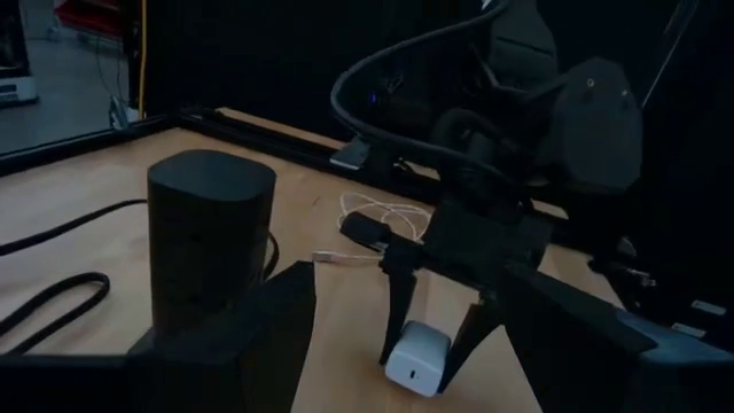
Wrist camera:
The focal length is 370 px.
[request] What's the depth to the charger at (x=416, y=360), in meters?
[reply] 0.268 meters
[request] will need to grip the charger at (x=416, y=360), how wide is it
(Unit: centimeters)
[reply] 3.8 centimeters
